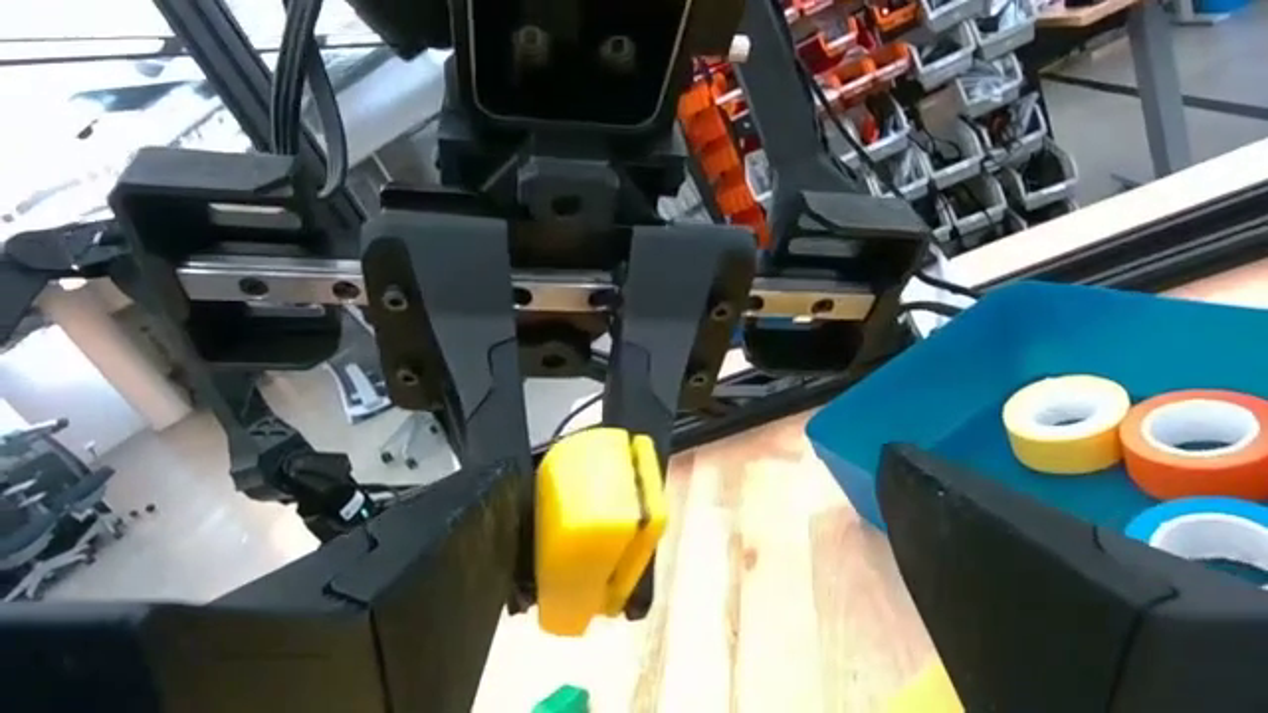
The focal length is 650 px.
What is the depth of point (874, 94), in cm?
187.3
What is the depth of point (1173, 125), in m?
1.920
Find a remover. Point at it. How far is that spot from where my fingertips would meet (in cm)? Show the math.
Where the fingertips would meet: at (699, 470), depth ~ 10.9 cm
Remover: at (591, 525), depth ~ 9.4 cm
Ahead = object depth - fingertip depth = 9.4 - 10.9 = -1.5 cm
Right of the fingertips ~ -1.7 cm
Down from the fingertips ~ 0.6 cm
Straight-line distance = sqrt(ahead**2 + right**2 + down**2) = sqrt((-1.5)**2 + (-1.7)**2 + 0.6**2) = 2.3 cm
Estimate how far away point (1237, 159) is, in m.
0.545
